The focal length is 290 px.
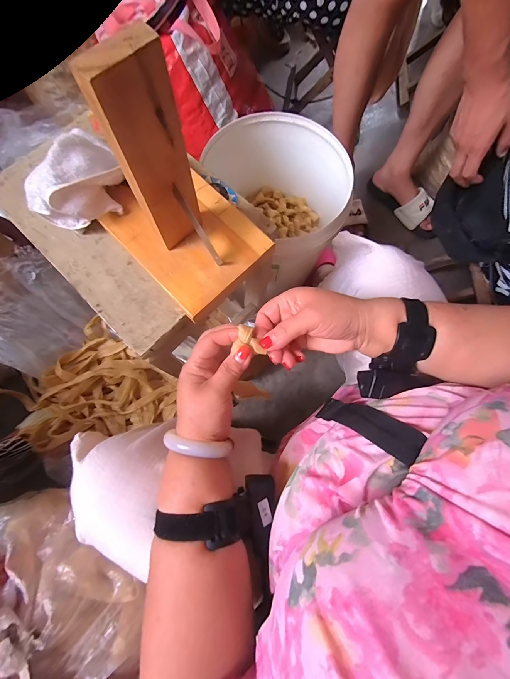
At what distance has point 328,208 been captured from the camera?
0.702m

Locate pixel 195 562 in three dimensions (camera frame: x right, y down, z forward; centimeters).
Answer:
(-5.0, 18.7, 24.3)

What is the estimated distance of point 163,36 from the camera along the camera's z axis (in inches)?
24.06

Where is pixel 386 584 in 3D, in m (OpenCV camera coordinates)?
(0.070, 0.131, 0.156)

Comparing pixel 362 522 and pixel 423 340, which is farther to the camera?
pixel 423 340

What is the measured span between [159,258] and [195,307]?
8.1 cm

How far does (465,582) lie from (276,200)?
0.747 meters

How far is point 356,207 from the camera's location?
33.97 inches

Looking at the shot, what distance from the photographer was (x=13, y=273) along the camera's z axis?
628 millimetres

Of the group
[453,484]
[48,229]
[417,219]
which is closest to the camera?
[453,484]

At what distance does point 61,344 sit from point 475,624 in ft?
2.744

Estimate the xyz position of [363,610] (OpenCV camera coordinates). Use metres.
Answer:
(0.056, 0.141, 0.151)

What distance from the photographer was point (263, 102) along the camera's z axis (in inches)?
32.17

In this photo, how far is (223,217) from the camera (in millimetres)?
374

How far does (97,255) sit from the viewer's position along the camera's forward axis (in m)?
0.387

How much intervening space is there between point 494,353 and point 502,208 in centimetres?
38.8

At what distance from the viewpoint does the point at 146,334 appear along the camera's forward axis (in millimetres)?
358

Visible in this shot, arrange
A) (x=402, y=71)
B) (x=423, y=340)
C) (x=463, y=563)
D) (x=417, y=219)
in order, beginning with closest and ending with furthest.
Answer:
(x=463, y=563), (x=423, y=340), (x=417, y=219), (x=402, y=71)

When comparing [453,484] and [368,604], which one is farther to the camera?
[453,484]

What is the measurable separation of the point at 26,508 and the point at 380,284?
23.79 inches

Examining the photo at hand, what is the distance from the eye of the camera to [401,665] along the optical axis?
0.131m

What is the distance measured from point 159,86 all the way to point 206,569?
375 millimetres

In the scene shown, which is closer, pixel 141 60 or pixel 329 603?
pixel 329 603
